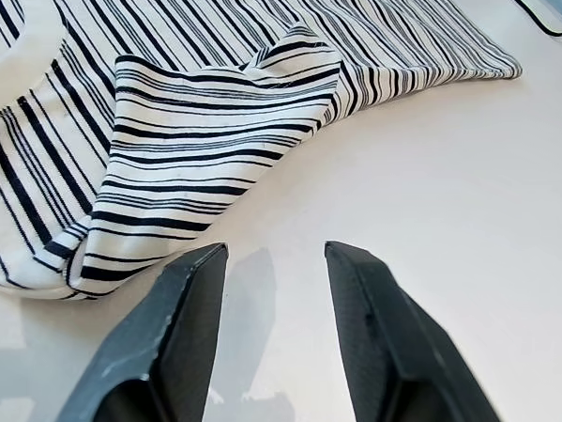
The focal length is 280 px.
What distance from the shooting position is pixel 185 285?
2.66 inches

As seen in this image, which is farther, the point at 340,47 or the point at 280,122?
the point at 340,47

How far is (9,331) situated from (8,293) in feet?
0.05

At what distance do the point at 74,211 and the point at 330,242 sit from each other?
107 millimetres

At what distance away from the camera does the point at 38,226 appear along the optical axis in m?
0.11

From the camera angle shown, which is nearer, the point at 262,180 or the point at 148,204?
the point at 148,204

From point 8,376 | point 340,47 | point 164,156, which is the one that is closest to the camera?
point 8,376

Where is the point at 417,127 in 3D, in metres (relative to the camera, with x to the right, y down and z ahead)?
(0.101, -0.061, 0.216)

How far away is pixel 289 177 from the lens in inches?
6.50

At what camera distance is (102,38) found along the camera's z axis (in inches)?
6.62

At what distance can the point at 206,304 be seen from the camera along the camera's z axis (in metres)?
0.08

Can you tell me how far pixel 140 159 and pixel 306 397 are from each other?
0.13 meters

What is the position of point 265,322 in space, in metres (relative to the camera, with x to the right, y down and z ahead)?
(-0.007, 0.051, 0.126)

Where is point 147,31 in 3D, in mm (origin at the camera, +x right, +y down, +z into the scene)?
(-81, -108, 181)

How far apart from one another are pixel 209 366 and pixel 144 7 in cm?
21.5

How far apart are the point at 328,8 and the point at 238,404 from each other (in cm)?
28.9

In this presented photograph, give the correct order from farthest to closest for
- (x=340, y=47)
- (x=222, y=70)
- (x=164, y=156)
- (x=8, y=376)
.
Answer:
(x=340, y=47)
(x=222, y=70)
(x=164, y=156)
(x=8, y=376)

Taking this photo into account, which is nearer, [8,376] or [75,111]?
[8,376]

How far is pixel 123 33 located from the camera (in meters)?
0.17

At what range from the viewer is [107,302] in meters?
0.11

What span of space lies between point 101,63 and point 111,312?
13.2cm

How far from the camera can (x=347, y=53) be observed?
0.22m

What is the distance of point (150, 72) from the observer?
0.521 ft
